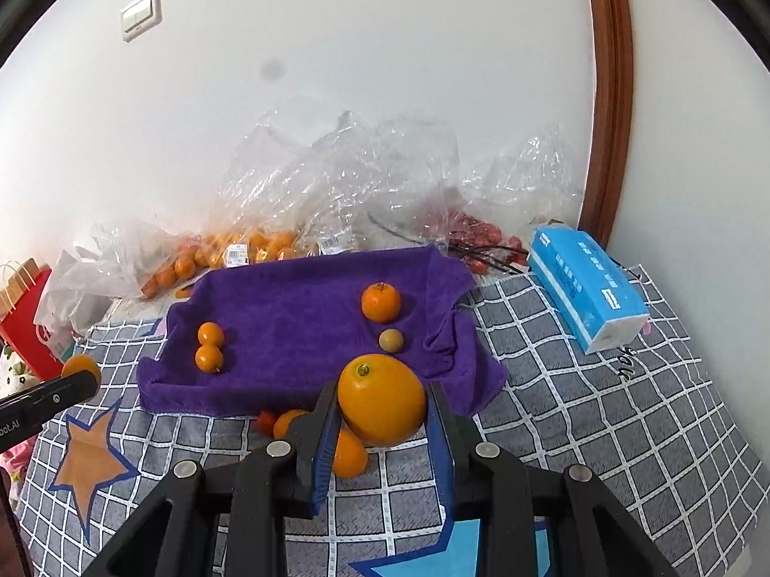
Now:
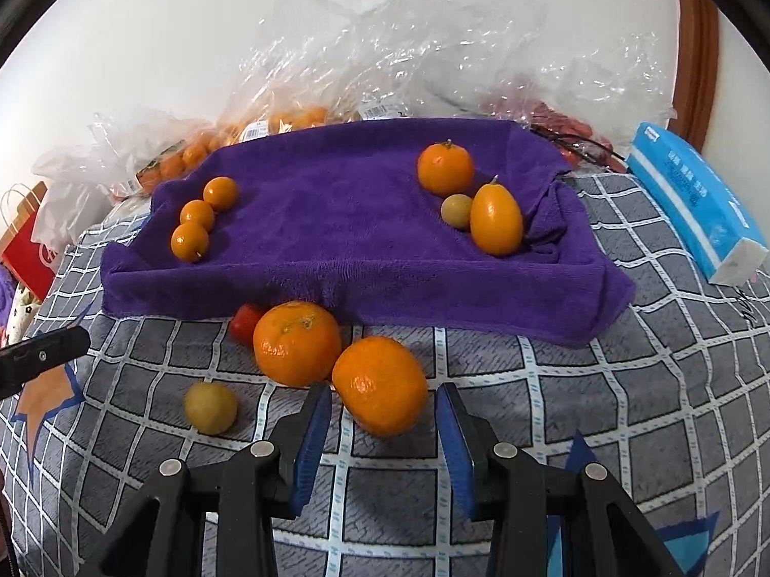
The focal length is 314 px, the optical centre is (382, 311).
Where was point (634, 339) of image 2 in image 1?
[505, 411]
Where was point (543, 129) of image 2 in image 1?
[460, 243]
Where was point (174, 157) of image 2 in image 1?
[168, 269]
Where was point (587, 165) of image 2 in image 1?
[494, 271]
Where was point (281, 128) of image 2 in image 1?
[258, 254]
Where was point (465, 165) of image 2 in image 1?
[394, 301]
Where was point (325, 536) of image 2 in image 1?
[326, 534]
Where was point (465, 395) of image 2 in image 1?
[394, 455]
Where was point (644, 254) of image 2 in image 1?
[527, 345]
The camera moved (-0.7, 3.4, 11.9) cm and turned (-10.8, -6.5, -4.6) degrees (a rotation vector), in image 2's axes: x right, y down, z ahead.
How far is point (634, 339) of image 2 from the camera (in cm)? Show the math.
Match in image 1: (505, 411)
Lens distortion: too large to triangulate
Estimated depth: about 13.0 cm
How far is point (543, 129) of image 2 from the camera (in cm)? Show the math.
Match in image 1: (460, 243)
Lens distortion: too large to triangulate
Estimated depth: about 25.3 cm
